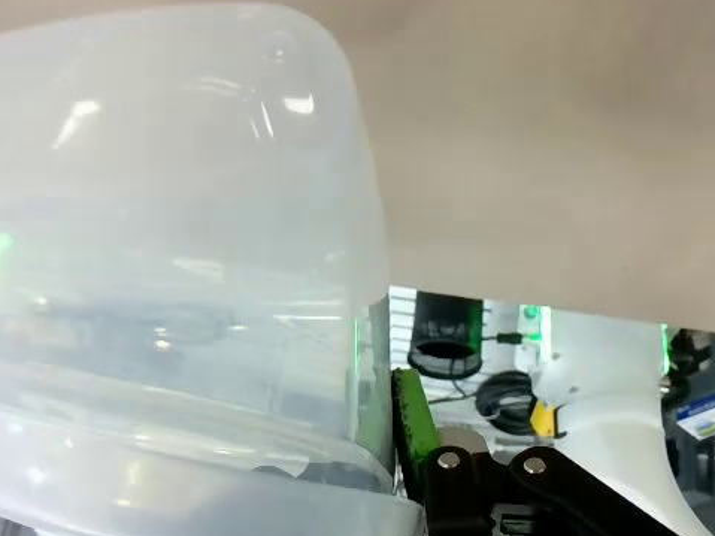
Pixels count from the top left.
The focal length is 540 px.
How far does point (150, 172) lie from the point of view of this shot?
24.7cm
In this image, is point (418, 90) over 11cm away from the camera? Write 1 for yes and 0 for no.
1
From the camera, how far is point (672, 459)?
207.8cm
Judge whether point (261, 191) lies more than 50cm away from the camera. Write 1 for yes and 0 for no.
0
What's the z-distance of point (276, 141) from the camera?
25.0cm
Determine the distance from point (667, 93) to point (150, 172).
26.4cm
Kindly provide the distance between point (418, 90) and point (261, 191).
9.6cm
